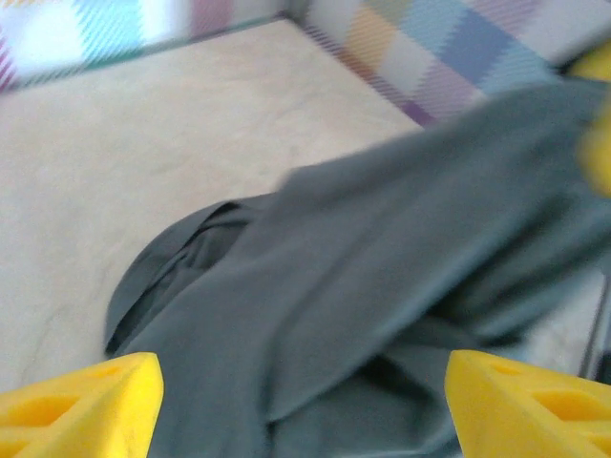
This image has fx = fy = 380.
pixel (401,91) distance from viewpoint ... 28 in
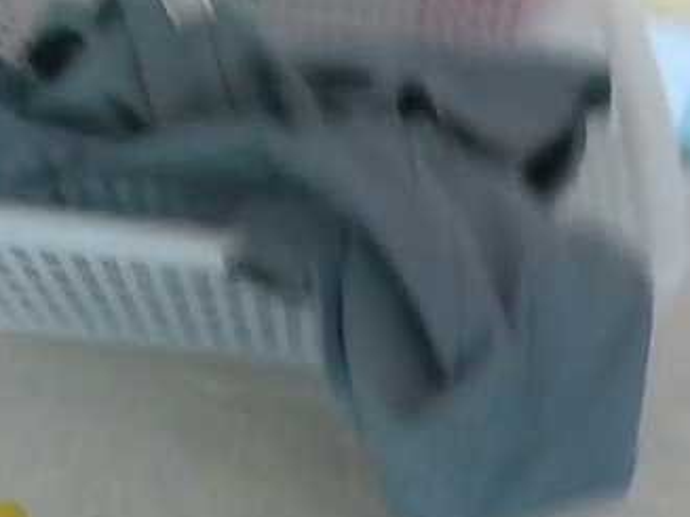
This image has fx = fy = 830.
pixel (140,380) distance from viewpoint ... 14 in
